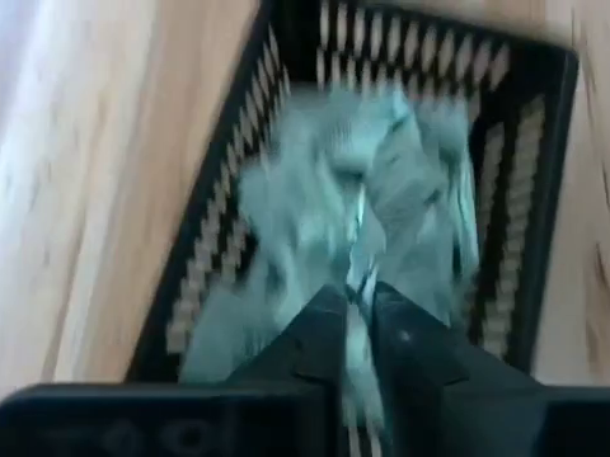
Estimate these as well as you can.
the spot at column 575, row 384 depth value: 16.3 centimeters
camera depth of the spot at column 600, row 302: 17.0 centimeters
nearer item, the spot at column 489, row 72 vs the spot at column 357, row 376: the spot at column 357, row 376
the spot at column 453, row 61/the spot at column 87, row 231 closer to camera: the spot at column 453, row 61
